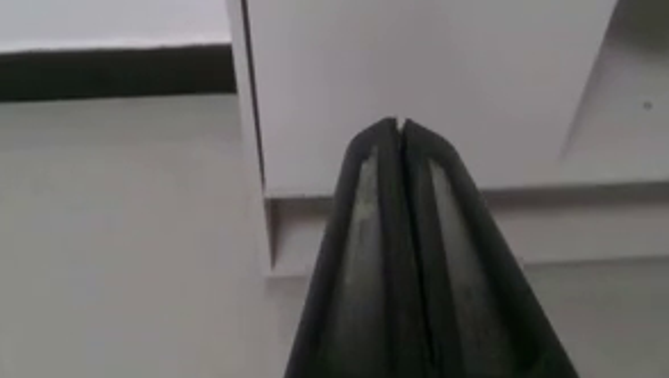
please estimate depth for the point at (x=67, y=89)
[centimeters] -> 89.1 cm
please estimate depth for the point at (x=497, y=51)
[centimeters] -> 54.8 cm
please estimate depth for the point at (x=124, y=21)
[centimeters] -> 83.8 cm
